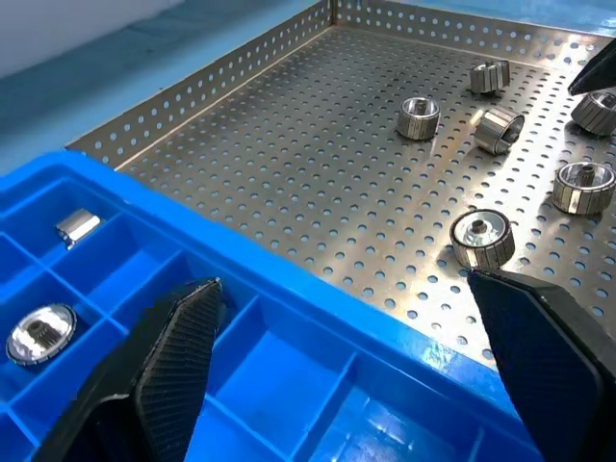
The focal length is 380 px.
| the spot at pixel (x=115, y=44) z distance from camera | 18.6 in |
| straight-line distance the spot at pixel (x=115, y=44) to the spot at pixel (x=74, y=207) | 12.5 in |
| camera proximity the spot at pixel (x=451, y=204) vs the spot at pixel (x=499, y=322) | the spot at pixel (x=499, y=322) |
